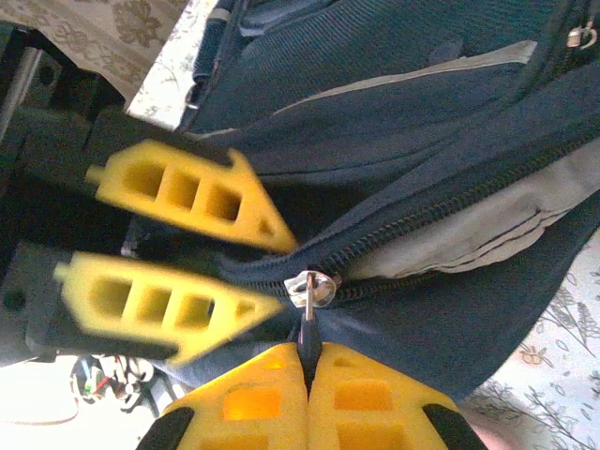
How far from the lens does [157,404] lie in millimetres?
370

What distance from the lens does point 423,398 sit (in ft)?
0.212

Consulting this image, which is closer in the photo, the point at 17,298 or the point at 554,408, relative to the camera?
the point at 17,298

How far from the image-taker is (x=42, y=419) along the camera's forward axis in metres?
0.483

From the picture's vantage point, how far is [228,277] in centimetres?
11.7

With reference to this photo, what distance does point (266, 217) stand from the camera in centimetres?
11.6

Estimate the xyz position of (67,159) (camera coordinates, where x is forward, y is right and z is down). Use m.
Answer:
(0.102, -0.066, -0.018)

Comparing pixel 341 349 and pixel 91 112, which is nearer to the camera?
pixel 341 349

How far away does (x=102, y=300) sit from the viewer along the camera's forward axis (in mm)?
102

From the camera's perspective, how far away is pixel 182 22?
0.509 m

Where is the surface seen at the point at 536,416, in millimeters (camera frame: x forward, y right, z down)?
(198, 128, 105)

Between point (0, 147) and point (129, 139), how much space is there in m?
0.035

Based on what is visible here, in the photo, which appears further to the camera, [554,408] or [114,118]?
[554,408]

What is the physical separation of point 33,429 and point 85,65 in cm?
51.5

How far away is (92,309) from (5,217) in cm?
3.5

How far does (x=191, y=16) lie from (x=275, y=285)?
0.513 m

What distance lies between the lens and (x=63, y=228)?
119mm

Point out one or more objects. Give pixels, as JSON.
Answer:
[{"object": "student bag", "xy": [394, 66]}]
